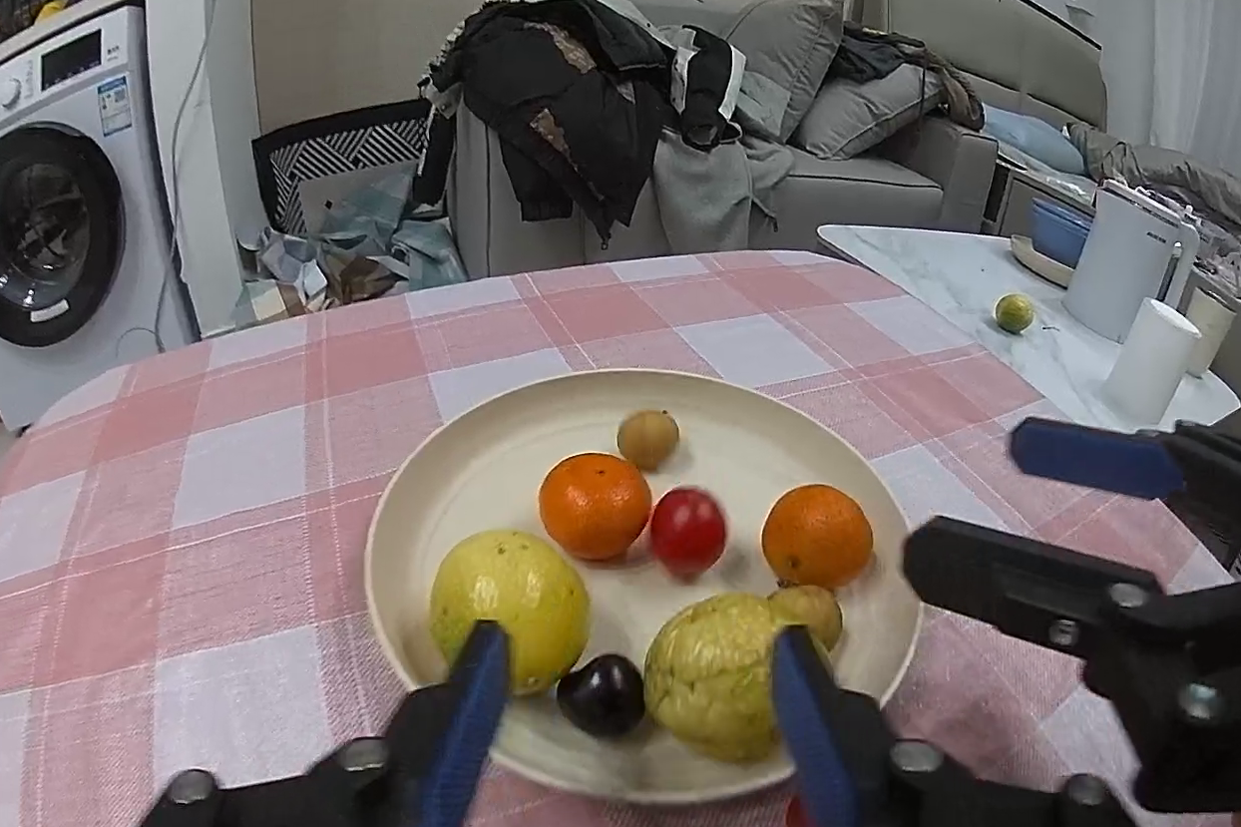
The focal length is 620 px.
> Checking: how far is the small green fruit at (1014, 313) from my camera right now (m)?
0.615 m
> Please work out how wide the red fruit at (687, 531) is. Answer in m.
0.029 m
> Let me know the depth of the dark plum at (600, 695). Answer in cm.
16.2 cm
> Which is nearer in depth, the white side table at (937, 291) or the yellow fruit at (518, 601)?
the yellow fruit
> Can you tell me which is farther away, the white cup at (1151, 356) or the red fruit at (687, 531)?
the white cup
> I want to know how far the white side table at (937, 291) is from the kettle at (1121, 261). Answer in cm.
31.9 cm
